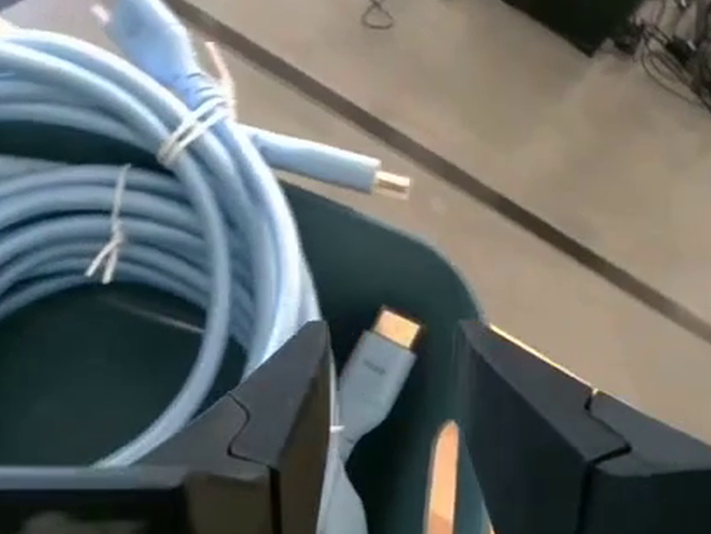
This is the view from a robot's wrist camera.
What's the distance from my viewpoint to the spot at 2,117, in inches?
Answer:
Approx. 6.0 in
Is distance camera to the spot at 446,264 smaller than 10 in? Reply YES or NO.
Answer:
YES
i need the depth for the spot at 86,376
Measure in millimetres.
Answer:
Approx. 197 mm
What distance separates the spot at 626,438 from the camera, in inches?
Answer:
Approx. 2.6 in
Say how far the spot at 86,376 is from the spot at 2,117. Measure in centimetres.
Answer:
Approx. 9.0 cm
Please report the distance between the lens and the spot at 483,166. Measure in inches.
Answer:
Approx. 73.8 in
